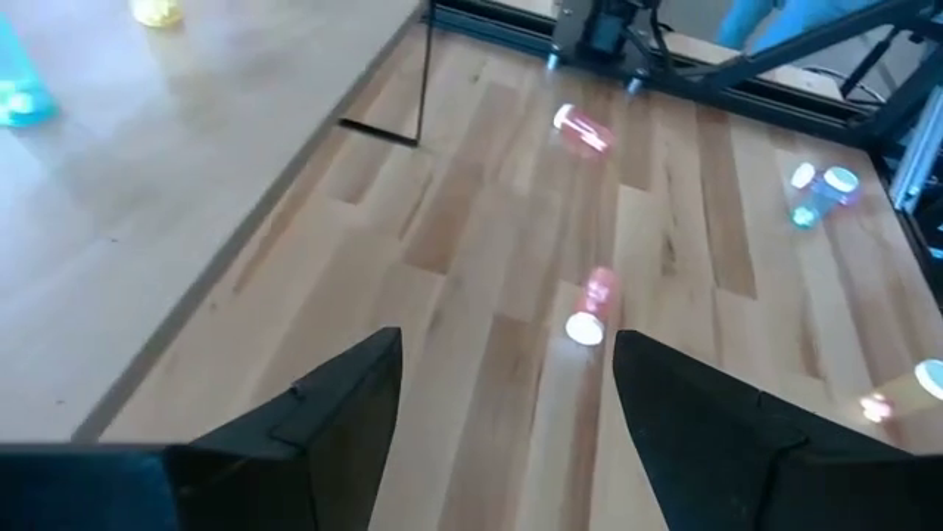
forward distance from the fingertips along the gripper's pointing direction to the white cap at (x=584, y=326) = 22 cm
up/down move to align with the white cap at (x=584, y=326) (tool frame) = down 11 cm
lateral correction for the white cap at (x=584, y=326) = right 7 cm
